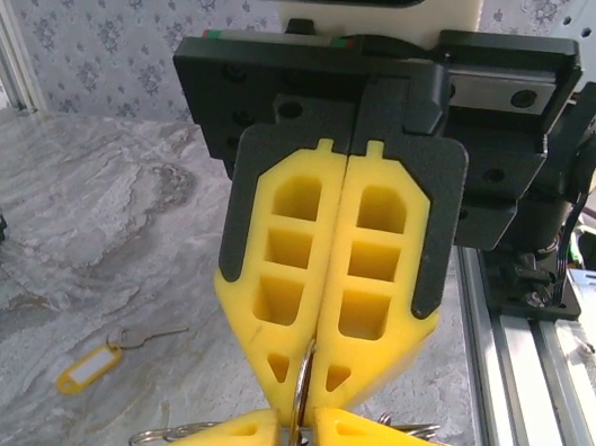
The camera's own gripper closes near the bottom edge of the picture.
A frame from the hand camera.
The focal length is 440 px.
- from the fingertips, is the yellow tag under 20 in away
- yes
